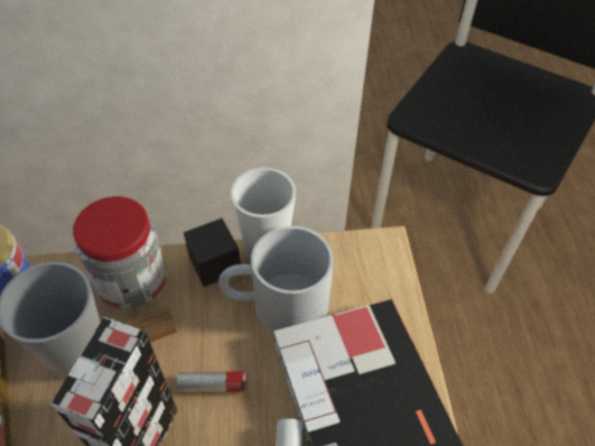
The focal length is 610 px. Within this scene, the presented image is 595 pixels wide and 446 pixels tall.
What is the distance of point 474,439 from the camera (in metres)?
1.531

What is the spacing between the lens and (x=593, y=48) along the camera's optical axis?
5.163 ft

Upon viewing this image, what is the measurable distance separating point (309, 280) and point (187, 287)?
0.467 feet

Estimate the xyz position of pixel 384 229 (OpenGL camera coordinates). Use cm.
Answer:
(10.7, -0.8, -76.0)

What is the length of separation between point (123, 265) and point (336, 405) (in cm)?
25.6

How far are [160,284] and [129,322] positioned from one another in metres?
0.057

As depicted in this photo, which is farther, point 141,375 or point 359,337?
point 359,337

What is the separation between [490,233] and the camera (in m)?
1.933

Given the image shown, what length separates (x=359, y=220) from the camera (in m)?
1.959

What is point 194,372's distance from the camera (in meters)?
0.618

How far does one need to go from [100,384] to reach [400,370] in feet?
0.996

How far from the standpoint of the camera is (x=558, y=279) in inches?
72.12

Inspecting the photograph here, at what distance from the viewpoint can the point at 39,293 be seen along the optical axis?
60.2 centimetres

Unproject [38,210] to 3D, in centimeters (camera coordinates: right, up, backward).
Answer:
(-50.1, 2.5, -116.2)

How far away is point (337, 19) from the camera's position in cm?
91.2
